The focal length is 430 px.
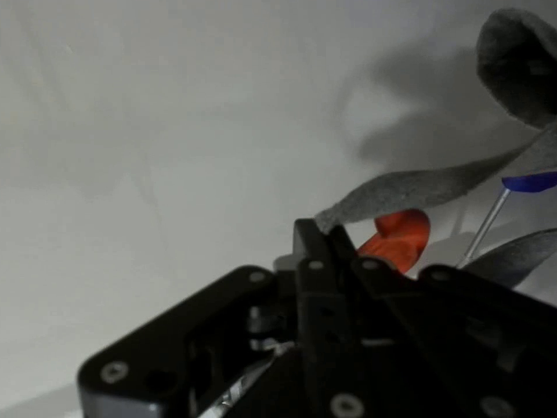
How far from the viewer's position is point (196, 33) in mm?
617

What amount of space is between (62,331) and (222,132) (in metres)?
0.336

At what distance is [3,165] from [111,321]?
21.8cm

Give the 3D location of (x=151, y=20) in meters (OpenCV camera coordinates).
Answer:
(-0.177, -0.262, 0.579)

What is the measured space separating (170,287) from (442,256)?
563 mm

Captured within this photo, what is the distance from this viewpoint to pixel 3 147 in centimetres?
45.8

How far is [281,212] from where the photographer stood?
66.0cm

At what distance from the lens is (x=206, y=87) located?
2.013 ft

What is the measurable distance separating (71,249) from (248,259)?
23.9 cm

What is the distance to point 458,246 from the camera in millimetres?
897

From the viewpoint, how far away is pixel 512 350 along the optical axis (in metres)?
0.110

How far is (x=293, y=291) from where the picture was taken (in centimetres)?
12.3

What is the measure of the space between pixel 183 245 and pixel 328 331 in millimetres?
492

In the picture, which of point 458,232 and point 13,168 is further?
point 458,232

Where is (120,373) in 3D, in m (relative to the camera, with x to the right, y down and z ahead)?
(-0.032, 0.033, 0.083)

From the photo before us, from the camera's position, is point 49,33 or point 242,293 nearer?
point 242,293

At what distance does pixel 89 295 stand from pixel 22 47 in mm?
303

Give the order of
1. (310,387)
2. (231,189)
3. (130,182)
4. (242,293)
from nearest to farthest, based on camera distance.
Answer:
(310,387)
(242,293)
(130,182)
(231,189)

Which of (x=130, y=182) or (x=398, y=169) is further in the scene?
(x=398, y=169)

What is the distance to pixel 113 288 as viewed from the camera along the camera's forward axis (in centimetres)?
50.5

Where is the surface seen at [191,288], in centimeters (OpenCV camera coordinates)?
(-11.6, 10.7, 56.1)

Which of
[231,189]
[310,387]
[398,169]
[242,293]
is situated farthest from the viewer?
[398,169]

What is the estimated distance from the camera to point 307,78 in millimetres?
727
